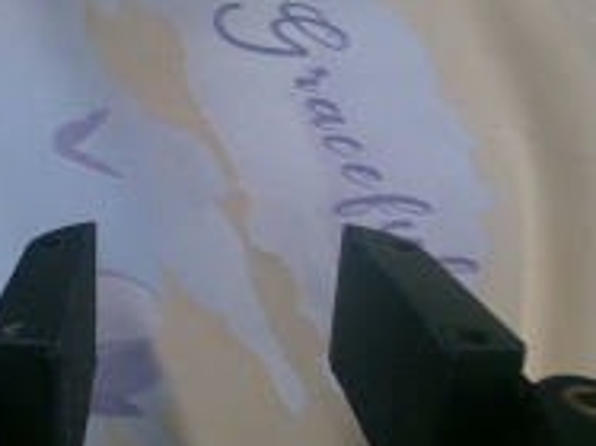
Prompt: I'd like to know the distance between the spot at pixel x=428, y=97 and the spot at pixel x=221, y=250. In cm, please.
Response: 6.9 centimeters

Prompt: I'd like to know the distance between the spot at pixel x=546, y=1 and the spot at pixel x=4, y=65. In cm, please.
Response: 14.8 centimeters

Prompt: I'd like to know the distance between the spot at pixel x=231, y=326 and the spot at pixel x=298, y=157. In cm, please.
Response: 4.4 centimeters

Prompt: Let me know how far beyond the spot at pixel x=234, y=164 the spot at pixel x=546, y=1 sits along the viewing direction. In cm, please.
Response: 4.8 centimeters

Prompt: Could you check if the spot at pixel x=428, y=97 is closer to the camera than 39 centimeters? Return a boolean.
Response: True

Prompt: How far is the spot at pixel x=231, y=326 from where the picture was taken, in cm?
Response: 14.8 centimeters

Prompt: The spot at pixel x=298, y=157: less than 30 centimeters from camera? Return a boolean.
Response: True

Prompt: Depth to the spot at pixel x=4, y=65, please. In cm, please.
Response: 15.2 centimeters

